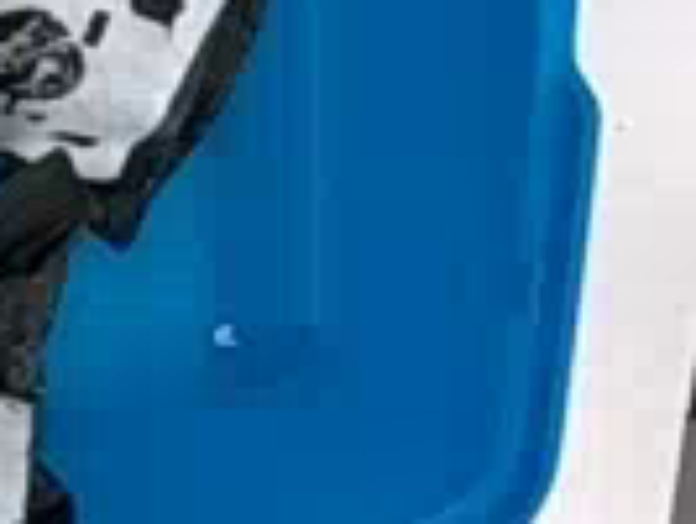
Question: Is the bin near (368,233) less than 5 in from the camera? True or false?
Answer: False

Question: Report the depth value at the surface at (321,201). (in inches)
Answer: Approx. 12.3 in

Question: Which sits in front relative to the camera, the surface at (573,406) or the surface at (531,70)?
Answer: The surface at (531,70)

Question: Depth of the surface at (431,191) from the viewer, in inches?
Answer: Approx. 11.5 in

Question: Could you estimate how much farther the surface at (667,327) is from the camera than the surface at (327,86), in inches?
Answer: Approx. 6.0 in

